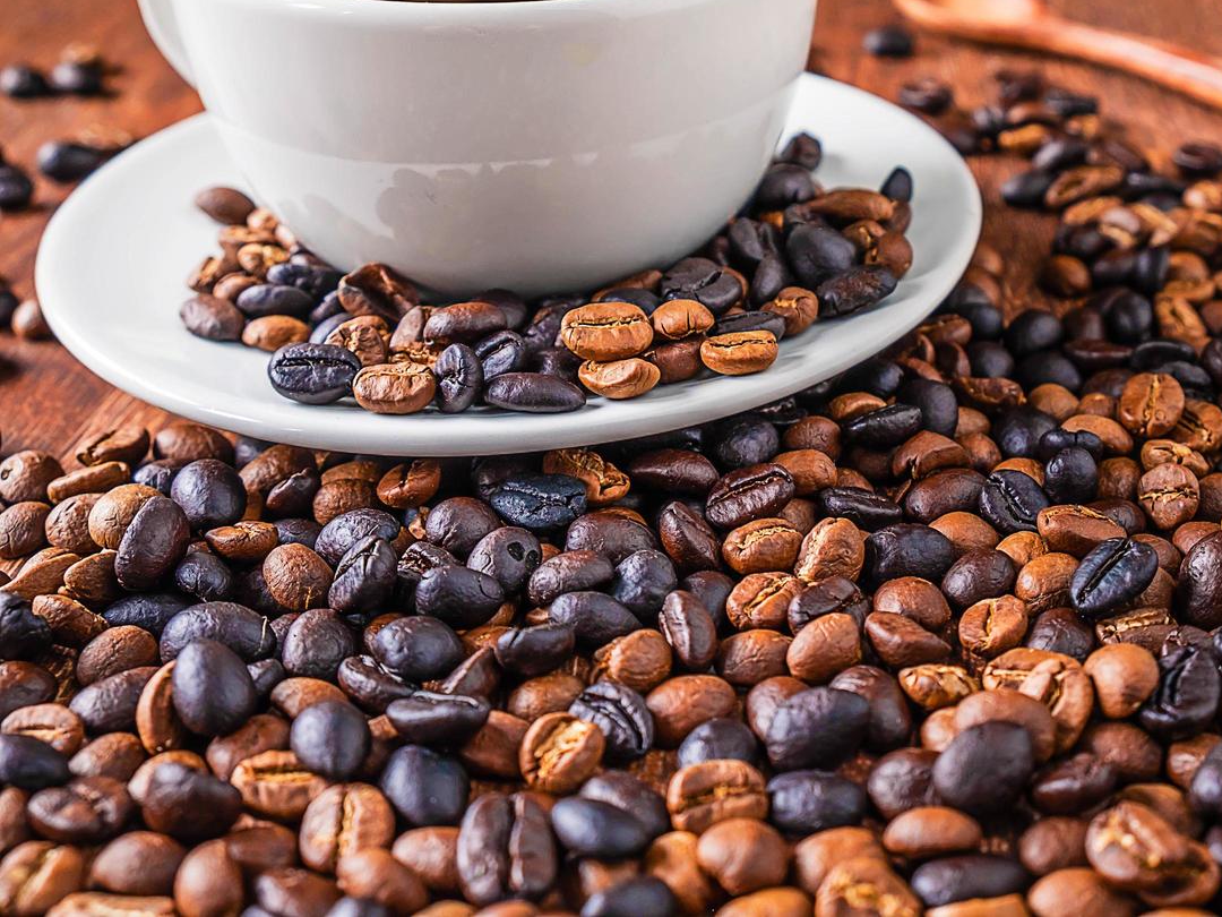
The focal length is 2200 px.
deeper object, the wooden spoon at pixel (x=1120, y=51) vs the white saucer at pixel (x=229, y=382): wooden spoon
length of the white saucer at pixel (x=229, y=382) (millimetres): 137
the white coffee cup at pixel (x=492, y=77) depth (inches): 11.8
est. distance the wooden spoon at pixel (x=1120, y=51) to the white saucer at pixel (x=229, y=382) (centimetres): 22.1
